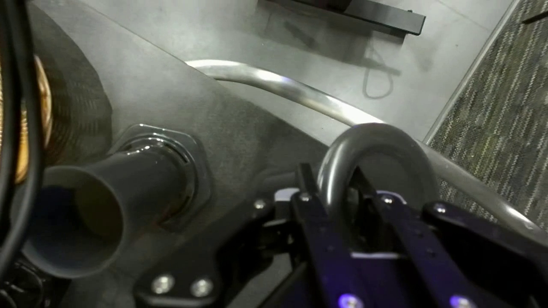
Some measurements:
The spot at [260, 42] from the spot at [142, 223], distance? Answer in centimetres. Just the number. 95.9
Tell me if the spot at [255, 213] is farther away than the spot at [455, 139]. Nope
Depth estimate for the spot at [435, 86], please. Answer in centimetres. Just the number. 114.4
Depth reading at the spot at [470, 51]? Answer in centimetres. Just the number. 113.6
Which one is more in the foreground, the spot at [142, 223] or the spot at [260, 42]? spot at [142, 223]
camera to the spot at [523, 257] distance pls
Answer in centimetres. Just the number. 9.5
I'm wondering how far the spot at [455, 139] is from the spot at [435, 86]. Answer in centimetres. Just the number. 21.0
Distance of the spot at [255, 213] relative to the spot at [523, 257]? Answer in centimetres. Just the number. 8.5
